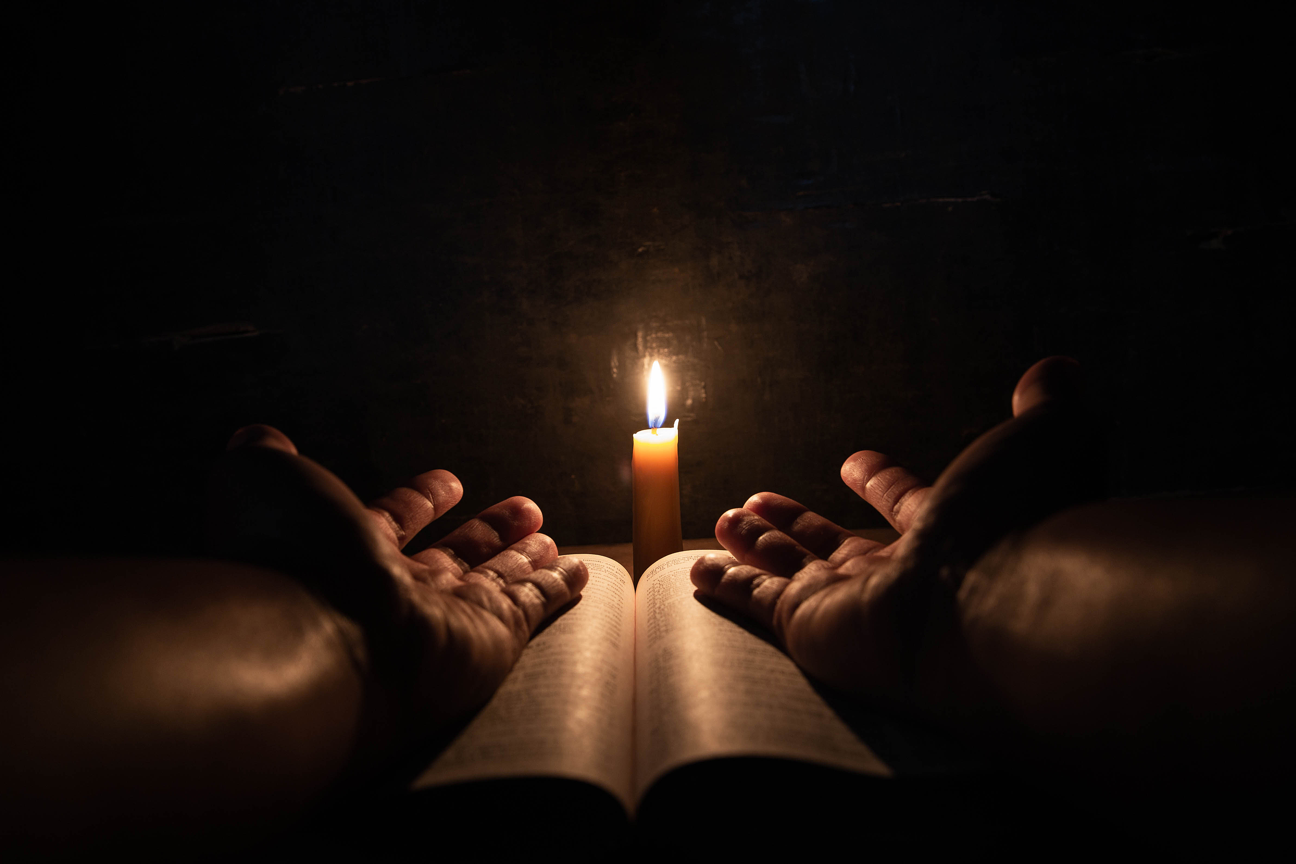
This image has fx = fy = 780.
Teleop here, how wide is the lit candle so I can set the jaws? Spell it out.
Answer: one inch
Length of the lit candle? Spell it out.
Answer: five inches
What's the range from the camera to the lit candle? Spell it out.
Answer: eighteen inches
Measure how far the open book seen at (647, 695) and the lit candle seen at (657, 482) are from each other. Spell it out.
Answer: six inches
Quick one: depth of the open book? Spell it out.
Answer: thirteen inches
